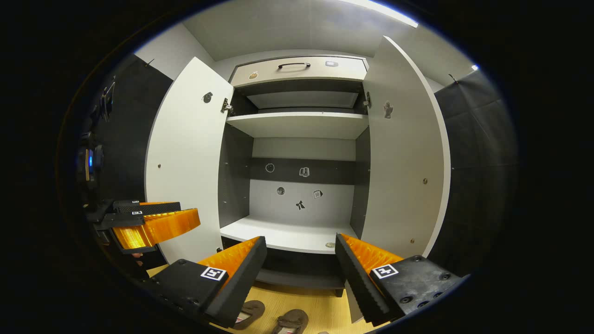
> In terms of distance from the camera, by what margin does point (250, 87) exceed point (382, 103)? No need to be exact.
0.19 m
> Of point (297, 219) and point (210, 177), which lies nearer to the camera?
point (210, 177)
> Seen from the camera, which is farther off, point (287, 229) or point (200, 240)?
point (287, 229)
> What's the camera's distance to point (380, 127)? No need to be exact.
0.31 m
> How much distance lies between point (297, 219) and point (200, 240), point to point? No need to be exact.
0.46 m
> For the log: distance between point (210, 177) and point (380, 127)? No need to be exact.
0.51 m
